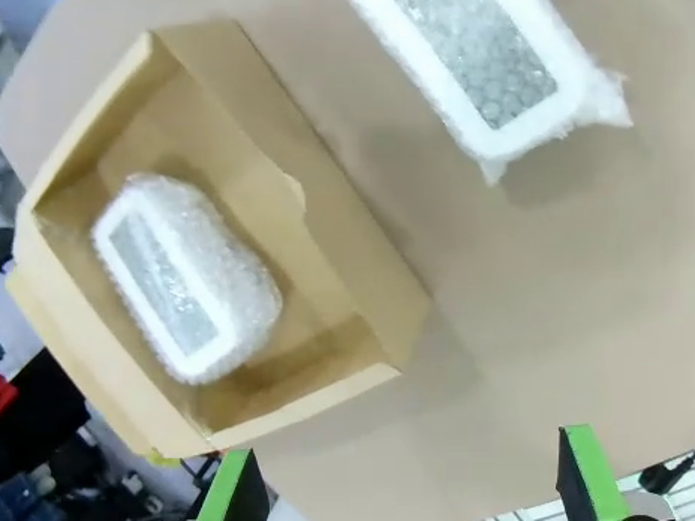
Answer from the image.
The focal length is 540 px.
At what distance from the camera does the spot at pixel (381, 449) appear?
approximately 45.8 cm
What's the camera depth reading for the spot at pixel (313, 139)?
approximately 34.5 cm
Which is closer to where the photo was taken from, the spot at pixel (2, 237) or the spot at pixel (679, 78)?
the spot at pixel (679, 78)
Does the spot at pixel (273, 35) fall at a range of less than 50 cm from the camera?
yes
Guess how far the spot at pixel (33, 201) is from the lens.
approximately 34.6 cm
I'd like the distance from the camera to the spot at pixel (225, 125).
approximately 37.1 cm
